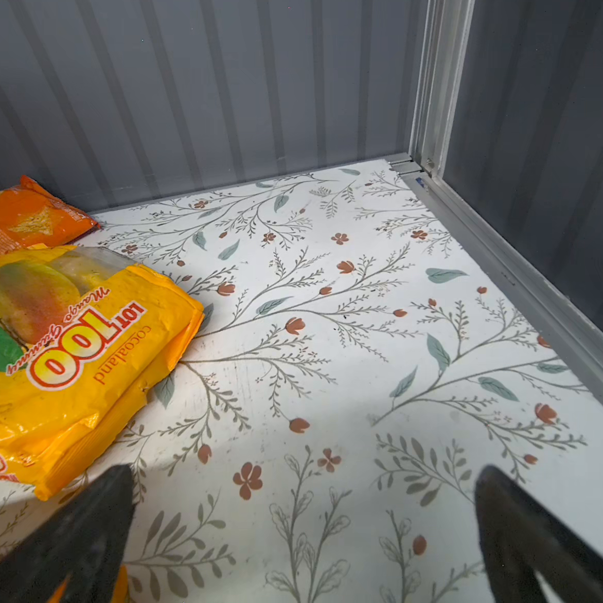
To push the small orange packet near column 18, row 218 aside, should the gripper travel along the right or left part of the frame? Left.
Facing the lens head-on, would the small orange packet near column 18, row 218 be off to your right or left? Right.
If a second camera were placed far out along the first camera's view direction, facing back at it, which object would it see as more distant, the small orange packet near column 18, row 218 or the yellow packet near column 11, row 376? The yellow packet.
